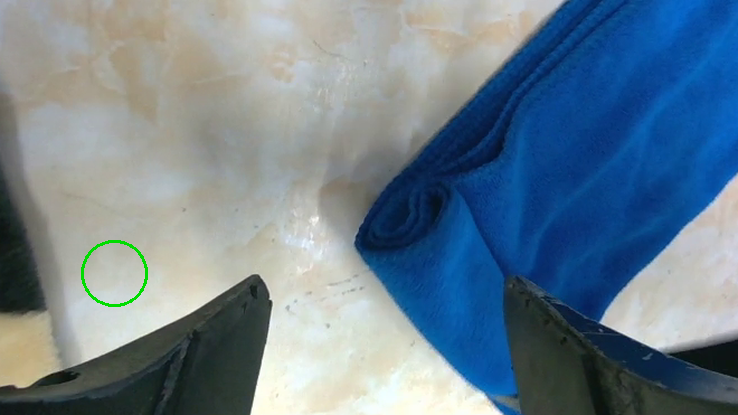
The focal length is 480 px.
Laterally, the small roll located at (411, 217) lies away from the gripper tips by 0.010 m right.
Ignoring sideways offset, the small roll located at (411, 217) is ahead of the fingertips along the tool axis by 0.041 m.
